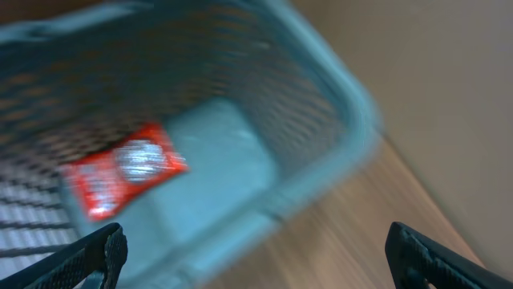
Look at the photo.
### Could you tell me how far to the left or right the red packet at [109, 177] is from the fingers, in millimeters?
Left 245 mm.

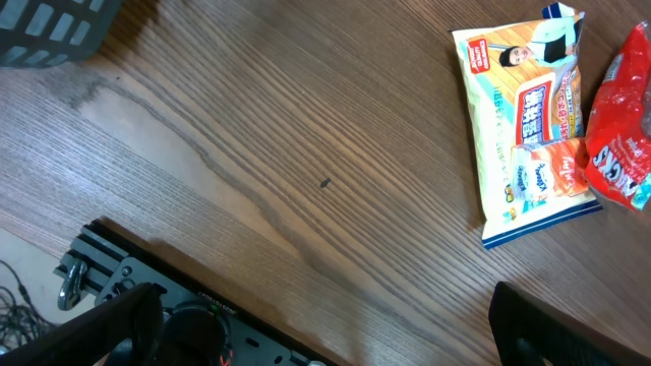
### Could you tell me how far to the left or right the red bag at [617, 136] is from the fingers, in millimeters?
Right 268 mm.

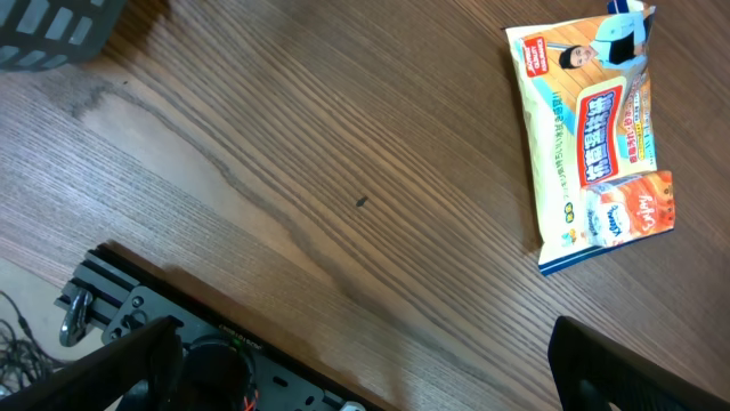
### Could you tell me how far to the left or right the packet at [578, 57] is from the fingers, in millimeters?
Right 166 mm.

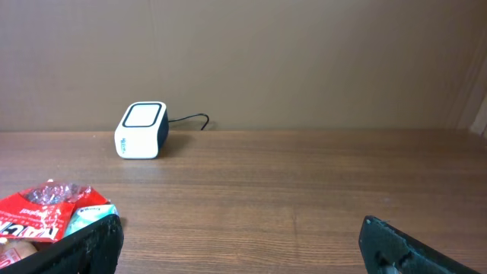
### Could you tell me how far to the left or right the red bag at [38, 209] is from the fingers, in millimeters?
Left 250 mm.

